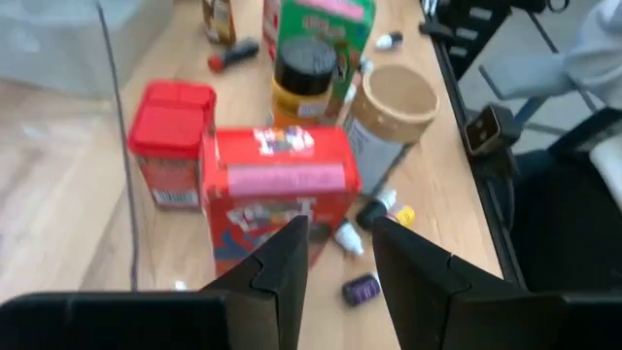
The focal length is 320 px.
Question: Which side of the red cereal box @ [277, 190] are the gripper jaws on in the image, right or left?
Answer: right

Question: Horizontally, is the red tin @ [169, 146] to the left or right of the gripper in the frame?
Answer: left

